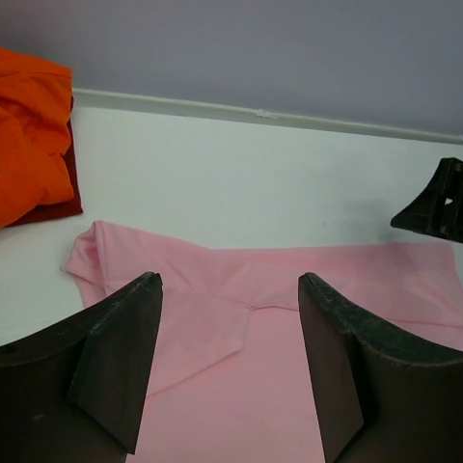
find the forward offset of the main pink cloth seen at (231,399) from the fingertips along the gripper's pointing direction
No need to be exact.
approximately 4 cm

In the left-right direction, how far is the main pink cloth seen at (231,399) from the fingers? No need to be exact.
left: 1 cm

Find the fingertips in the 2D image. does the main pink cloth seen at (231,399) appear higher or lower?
lower

